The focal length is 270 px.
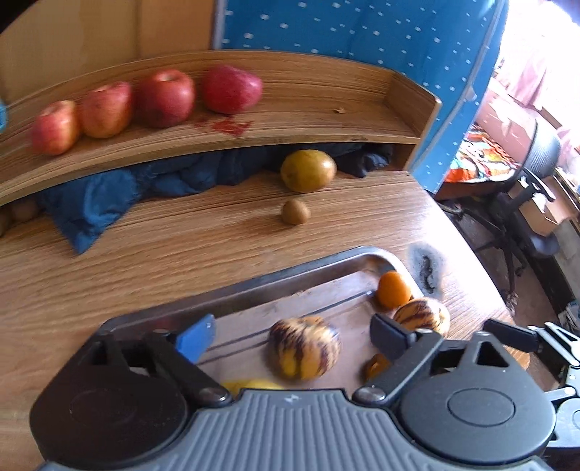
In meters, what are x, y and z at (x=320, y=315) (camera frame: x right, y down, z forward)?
(0.025, 0.057, 0.235)

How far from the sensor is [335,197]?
0.33 m

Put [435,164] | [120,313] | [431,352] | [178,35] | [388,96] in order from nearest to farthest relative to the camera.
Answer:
[431,352] < [120,313] < [178,35] < [388,96] < [435,164]

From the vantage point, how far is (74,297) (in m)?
0.19

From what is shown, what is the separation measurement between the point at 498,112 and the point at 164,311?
270.4cm

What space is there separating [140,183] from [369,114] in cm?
32.8

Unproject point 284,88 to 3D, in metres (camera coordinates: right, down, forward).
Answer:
(-0.010, -0.228, 0.325)

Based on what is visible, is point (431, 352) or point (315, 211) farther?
point (315, 211)

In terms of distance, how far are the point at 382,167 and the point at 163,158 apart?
319 millimetres

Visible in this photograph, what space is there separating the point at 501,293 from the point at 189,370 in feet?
5.77

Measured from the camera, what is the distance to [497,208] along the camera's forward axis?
1203 millimetres

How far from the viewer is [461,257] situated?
1.025 feet

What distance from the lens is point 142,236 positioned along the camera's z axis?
24.7cm

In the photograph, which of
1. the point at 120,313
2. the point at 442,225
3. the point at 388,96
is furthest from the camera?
the point at 388,96

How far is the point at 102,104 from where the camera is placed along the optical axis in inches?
7.44

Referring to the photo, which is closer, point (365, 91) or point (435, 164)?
point (365, 91)

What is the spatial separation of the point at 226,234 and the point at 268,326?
10.5 centimetres

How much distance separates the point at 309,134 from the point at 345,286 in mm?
173

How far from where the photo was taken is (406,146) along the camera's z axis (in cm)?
37.5

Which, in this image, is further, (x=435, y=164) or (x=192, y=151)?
(x=435, y=164)

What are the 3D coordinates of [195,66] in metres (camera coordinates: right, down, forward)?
(-0.116, -0.224, 0.254)

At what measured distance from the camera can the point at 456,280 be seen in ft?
0.94

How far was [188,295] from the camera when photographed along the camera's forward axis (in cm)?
22.3
